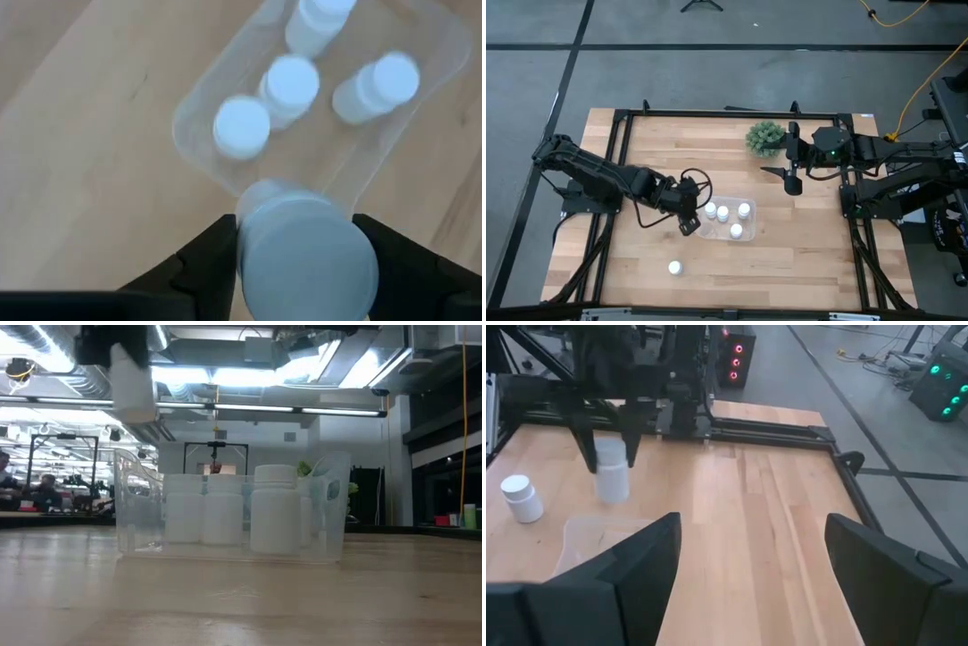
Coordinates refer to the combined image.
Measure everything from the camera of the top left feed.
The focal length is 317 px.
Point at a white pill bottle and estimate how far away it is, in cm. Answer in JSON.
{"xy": [306, 262], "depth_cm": 8.9}
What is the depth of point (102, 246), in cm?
26.0
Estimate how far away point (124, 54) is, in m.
0.273
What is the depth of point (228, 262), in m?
0.087
